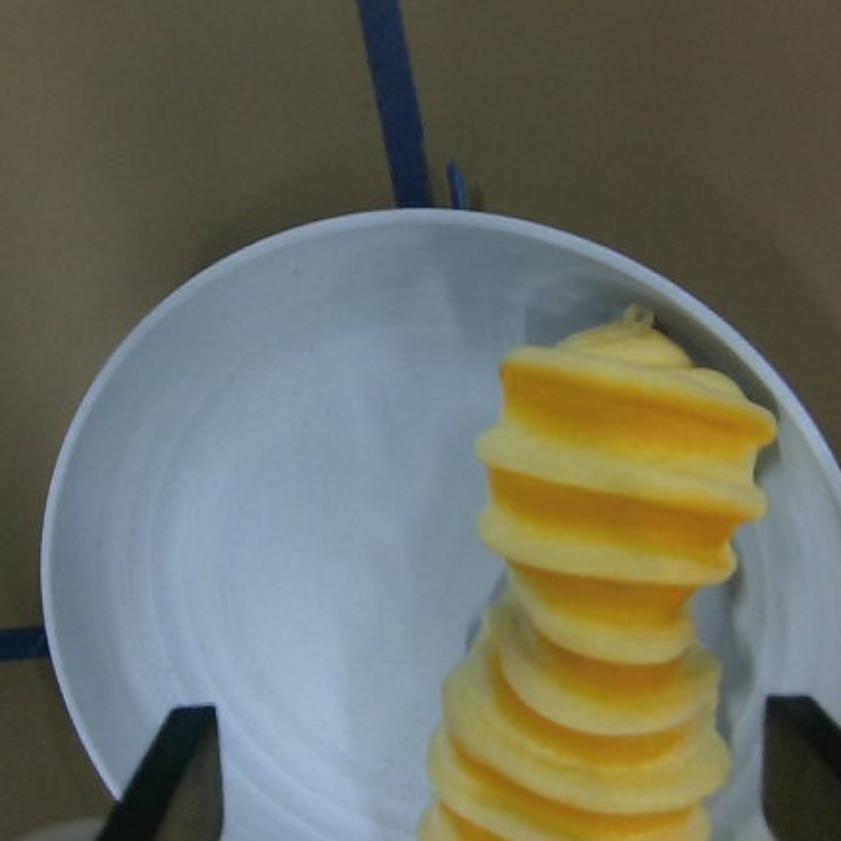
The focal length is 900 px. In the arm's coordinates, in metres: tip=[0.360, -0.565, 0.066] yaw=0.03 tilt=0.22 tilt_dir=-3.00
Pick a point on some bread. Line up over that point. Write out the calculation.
Bread: at (609, 589)
Going straight down, the gripper lands at: (506, 649)
Error right in the picture ≈ 0.022 m
Error up in the picture ≈ 0.016 m
Picture right, in the arm's axes = (cos(yaw), sin(yaw)) = (cos(0.03), sin(0.03)) = (1.000, 0.030)
Picture up, in the arm's axes = (-sin(yaw), cos(yaw)) = (-0.030, 1.000)
Move = error right × picture right + error up × picture up = 0.022 × (1.000, 0.030) + 0.016 × (-0.030, 1.000) = (0.022, 0.017) m
Target = tip + move = (0.360, -0.565) + (0.022, 0.017) = (0.382, -0.548) m
Length of the move = √(0.022² + 0.017²) = 0.028 m
Lined up before moving (within 0.02 m)? 0.028 ≥ 0.02, so no
